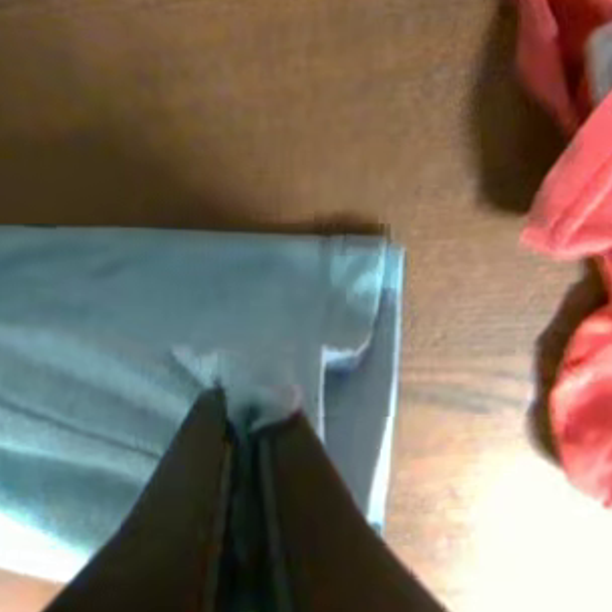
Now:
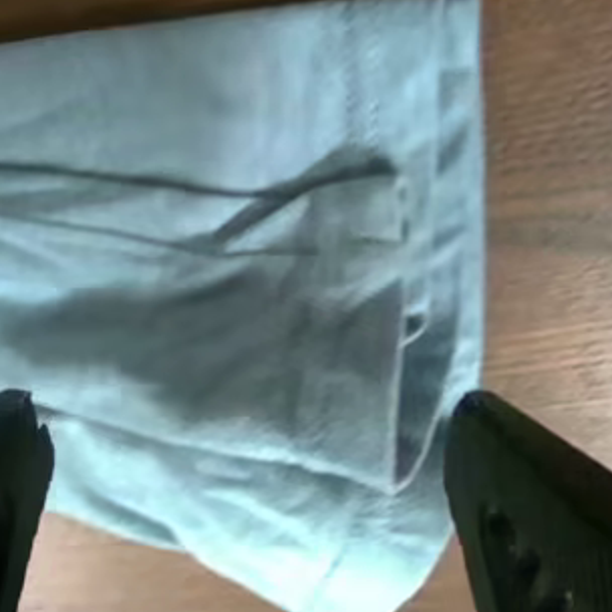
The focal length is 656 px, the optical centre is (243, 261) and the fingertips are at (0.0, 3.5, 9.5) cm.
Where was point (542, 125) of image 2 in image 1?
[435, 328]
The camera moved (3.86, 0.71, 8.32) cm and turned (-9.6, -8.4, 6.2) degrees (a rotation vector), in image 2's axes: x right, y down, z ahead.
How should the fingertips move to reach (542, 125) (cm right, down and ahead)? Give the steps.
In image 1: (435, 328)
Lens distortion: small
With the camera's turn undone = (435, 328) rotated by (9.6, 8.4, -6.2) degrees = (545, 191)
Shift in y = 191 - 125 = 66 px
Pixels from centre = 191 - 261 = -70 px
Depth = (focal length * move down - pixels from centre * move ahead) / shift = (656 * 0.71 - (-70) * 8.32) / 66 = (465.76 - (-582.4)) / 66 = 1048.16 / 66 = 15.9 cm
Right of the camera = (x - centre x) * depth / focal length = (542 - 243) * 15.9 / 656 = 7.2 cm
Down from the camera = (y - centre y) * depth / focal length = (125 - 261) * 15.9 / 656 = -3.3 cm
Offset = (right, down, depth) - fingertips = (7.2, -3.3, 15.9) - (0.0, 3.5, 9.5) = (7.2, -6.8, 6.4) cm
Would the fingertips close on that exact spot? no
